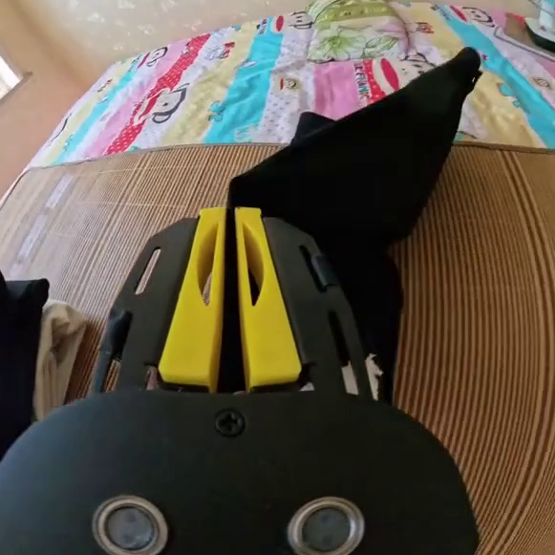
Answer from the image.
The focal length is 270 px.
1. I want to know how far the colourful cartoon sheet at pixel 229,83 is from the camera. Tell me briefly.
Looks like 51.7 cm.
2. I want to know how far the surface at 44,89 is from the camera. Tell me briefly.
Looks like 77.8 cm.
3. I want to know how far the surface at 210,50 is from the camera. Tell me briefly.
Looks like 62.1 cm.
4. I want to know how far the surface at 45,345 is from the camera. Tell me briefly.
Looks like 23.2 cm.
5. I want to know how far the surface at 59,59 is from the camera. Tell me briefly.
Looks like 76.7 cm.
6. I want to know how far the surface at 64,246 is from the camera. Tell me briefly.
Looks like 43.3 cm.
7. closest to cam between the surface at 204,103 and the surface at 273,121? Answer in a sentence.
The surface at 273,121 sits closer.
8. So how far is the colourful cartoon sheet at pixel 229,83 from the surface at 64,246? Tell me briefly.
About 53.7 cm apart.
